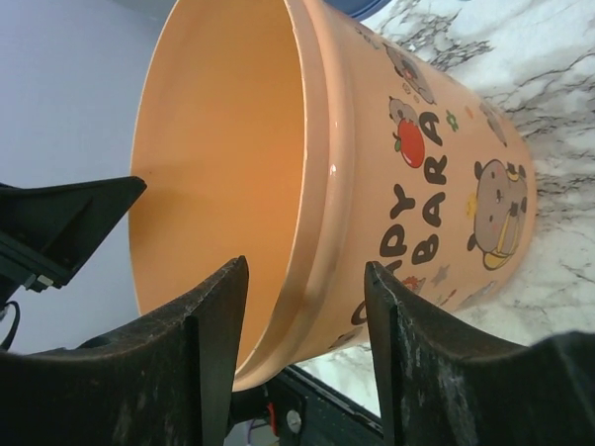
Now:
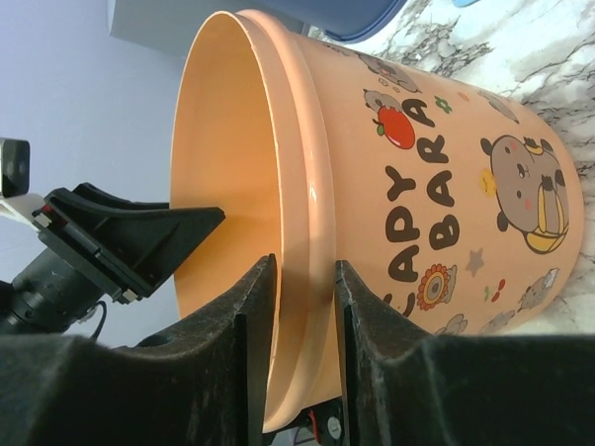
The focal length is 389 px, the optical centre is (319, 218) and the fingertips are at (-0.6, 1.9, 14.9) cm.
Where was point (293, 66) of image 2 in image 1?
[329, 51]
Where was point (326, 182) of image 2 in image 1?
[345, 195]
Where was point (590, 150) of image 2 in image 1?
[584, 164]
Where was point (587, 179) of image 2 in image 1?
[579, 192]
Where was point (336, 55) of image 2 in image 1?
[367, 47]
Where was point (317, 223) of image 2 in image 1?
[329, 232]
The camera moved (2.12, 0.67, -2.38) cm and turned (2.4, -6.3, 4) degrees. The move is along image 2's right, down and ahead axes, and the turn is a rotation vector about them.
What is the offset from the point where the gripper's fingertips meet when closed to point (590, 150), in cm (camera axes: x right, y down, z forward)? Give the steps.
In image 1: (584, 164)
Lens distortion: small
With the camera's turn undone = (584, 164) rotated by (-2.4, 6.3, -4) degrees = (646, 155)
Shift in x = 646 - 590 = 56 px
Pixels from centre = 646 - 319 = 327 px
Depth = (focal length · move right - pixels from centre · move ahead) / shift = (389 · 2.12 - 327 · (-2.38)) / 56 = (824.68 - (-778.26)) / 56 = 1602.94 / 56 = 28.6 cm
Right of the camera ≈ 20.3 cm
Down from the camera ≈ -5.0 cm
Offset = (right, down, depth) - fingertips = (20.3, -5.0, 28.6) - (-0.6, 1.9, 14.9) = (20.9, -6.9, 13.7) cm
Between the fingers? no
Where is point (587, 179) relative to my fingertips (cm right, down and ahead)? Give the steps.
In image 1: (579, 192)
Lens distortion: small
With the camera's turn undone = (579, 192) rotated by (-2.4, 6.3, -4) degrees = (643, 186)
Shift in x = 643 - 587 = 56 px
Pixels from centre = 643 - 319 = 324 px
Depth = (focal length · move right - pixels from centre · move ahead) / shift = (389 · 2.12 - 324 · (-2.38)) / 56 = (824.68 - (-771.12)) / 56 = 1595.8 / 56 = 28.5 cm
Right of the camera ≈ 19.9 cm
Down from the camera ≈ -2.9 cm
Offset = (right, down, depth) - fingertips = (19.9, -2.9, 28.5) - (-0.6, 1.9, 14.9) = (20.5, -4.8, 13.6) cm
Between the fingers? no
